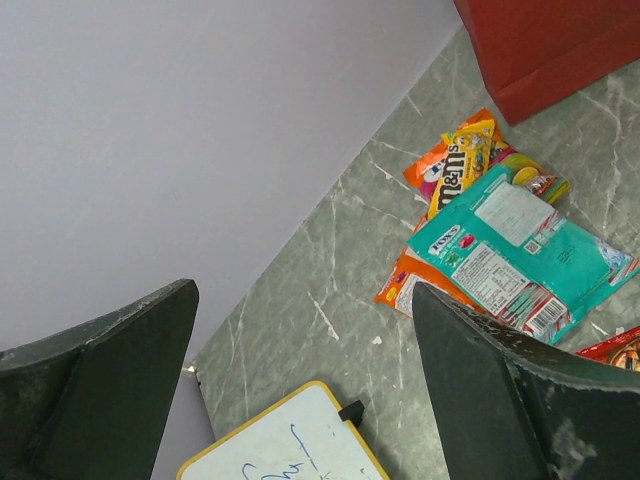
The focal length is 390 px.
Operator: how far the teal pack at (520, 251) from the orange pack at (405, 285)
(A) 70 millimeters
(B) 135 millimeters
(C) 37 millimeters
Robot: B
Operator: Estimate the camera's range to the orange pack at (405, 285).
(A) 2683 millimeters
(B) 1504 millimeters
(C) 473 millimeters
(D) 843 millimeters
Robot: C
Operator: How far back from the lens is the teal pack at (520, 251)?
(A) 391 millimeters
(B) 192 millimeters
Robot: A
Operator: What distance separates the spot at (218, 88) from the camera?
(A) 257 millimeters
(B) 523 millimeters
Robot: B
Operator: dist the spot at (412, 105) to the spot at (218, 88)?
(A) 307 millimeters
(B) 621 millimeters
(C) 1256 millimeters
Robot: A
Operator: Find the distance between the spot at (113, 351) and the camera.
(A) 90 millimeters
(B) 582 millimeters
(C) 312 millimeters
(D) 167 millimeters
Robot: A
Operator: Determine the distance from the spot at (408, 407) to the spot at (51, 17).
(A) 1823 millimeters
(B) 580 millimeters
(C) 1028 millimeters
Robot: B
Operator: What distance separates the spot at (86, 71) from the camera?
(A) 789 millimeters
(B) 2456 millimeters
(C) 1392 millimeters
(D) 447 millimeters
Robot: D
